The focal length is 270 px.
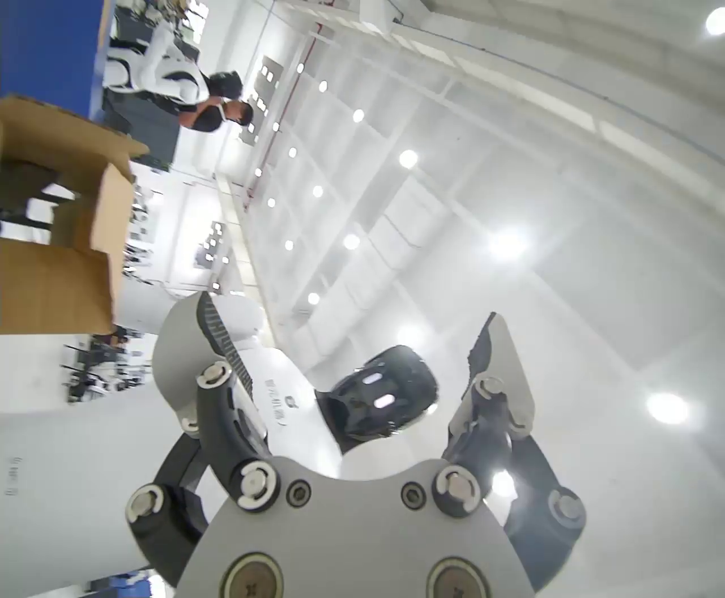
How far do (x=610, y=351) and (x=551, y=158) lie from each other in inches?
106.09

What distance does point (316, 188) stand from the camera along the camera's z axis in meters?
6.50

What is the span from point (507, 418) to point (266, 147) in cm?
955.5

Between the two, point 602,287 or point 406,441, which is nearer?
point 602,287

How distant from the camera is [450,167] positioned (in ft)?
15.28

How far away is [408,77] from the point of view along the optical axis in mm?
5158

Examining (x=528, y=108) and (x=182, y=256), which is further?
(x=182, y=256)

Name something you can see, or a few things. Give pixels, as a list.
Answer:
- carton (57, 226)

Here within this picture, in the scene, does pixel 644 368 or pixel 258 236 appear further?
pixel 258 236

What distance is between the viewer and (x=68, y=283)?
0.12m

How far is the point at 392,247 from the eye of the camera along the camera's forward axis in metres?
5.26

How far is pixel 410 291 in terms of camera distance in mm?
4916

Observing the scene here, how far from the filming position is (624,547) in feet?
7.43

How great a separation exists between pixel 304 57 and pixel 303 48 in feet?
0.61

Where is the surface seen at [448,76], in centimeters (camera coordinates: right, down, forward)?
(171.4, -412.0, 464.6)

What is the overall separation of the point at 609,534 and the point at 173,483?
164.47 inches

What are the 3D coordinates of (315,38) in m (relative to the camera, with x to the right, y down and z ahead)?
(-1.013, -7.099, 6.771)

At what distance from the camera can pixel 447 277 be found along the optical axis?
443.9cm
